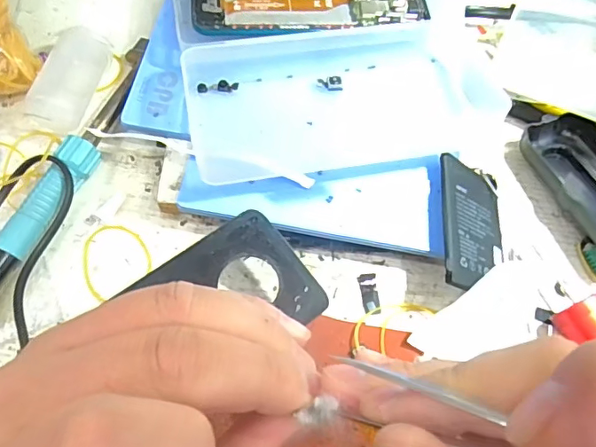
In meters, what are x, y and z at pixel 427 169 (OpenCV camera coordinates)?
(0.083, -0.034, 0.317)

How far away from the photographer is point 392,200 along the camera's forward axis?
1.014 ft

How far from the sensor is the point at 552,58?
377 millimetres

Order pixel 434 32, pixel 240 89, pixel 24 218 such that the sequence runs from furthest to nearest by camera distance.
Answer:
pixel 434 32, pixel 240 89, pixel 24 218

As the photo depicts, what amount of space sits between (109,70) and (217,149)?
129mm

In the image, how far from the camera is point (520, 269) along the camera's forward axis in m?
0.319

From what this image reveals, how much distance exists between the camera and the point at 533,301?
311mm

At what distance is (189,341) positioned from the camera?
133 mm

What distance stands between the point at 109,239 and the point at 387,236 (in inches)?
6.80

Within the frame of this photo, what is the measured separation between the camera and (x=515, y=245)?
1.073 feet

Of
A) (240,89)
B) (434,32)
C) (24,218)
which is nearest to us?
(24,218)

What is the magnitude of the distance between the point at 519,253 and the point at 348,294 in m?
0.117

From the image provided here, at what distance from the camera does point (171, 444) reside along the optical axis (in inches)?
4.25

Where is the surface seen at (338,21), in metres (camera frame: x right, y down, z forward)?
(0.027, -0.137, 0.337)

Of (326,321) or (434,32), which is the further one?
(434,32)

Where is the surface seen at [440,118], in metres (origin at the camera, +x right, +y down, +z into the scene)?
(0.095, -0.070, 0.332)

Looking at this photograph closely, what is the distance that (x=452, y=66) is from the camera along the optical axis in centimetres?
35.2

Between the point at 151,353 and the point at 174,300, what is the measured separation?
0.020 metres

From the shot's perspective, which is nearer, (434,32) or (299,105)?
(299,105)

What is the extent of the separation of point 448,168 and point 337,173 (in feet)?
0.223

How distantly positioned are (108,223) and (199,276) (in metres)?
0.081

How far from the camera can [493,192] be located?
0.336 m

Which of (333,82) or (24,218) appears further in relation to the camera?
(333,82)
